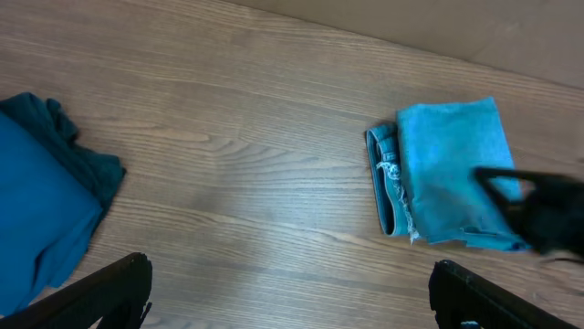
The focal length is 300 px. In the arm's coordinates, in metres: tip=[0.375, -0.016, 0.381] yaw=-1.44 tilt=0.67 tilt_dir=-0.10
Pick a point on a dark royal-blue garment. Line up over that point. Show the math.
Dark royal-blue garment: at (41, 210)
Where the gripper would land: (248, 232)
Gap right in the image ≈ -0.242 m
Gap up in the image ≈ 0.027 m
Image right, in the arm's axes = (cos(yaw), sin(yaw)) = (cos(-1.44), sin(-1.44)) = (0.130, -0.991)
Image up, in the arm's axes = (-sin(yaw), cos(yaw)) = (0.991, 0.130)
Move = gap right · image right + gap up · image up = -0.242 · (0.130, -0.991) + 0.027 · (0.991, 0.130) = (-0.005, 0.243) m
Goal = tip + move = (0.375, -0.016) + (-0.005, 0.243) = (0.370, 0.227) m
Distance to move = √((-0.005)² + 0.243²) = 0.243 m
Lined up already (within 0.02 m)? 0.243 ≥ 0.02, so no
